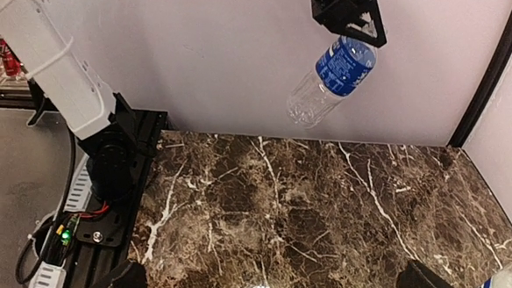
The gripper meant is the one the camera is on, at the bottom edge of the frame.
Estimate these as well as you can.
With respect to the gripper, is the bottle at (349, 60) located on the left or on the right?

right

